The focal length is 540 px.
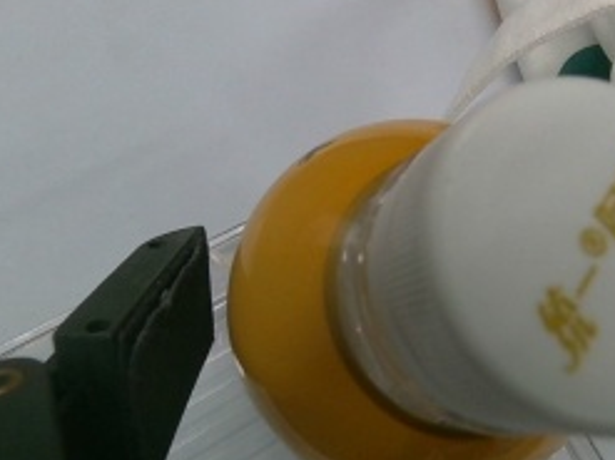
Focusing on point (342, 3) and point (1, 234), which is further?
point (342, 3)

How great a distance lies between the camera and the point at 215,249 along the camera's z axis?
210mm

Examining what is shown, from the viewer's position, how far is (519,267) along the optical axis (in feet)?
0.140

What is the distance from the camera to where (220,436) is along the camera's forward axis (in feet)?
0.641

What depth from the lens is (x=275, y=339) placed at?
0.286 feet

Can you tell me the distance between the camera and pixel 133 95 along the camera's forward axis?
8.67 inches

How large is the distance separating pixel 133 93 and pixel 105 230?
57mm

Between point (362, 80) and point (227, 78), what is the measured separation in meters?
0.058

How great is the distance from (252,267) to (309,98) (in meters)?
0.164

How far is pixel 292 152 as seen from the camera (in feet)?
0.731

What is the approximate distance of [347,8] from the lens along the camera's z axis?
9.48 inches

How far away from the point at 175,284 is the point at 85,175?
0.146 m

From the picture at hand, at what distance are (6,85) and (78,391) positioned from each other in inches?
7.36

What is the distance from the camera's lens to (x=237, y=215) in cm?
21.5

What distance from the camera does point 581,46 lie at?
222mm

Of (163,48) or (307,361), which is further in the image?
(163,48)

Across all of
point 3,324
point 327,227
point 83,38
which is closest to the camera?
point 327,227

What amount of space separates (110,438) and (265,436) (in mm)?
137

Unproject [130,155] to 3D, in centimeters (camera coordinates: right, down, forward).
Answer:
(-6.9, -2.9, 21.5)

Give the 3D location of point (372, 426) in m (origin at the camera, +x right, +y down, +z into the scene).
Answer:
(0.010, 0.031, 0.086)

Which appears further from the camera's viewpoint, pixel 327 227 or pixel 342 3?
pixel 342 3

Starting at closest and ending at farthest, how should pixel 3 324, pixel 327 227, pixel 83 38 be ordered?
1. pixel 327 227
2. pixel 3 324
3. pixel 83 38

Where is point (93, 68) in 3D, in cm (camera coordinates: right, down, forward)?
(-8.6, -6.5, 22.1)
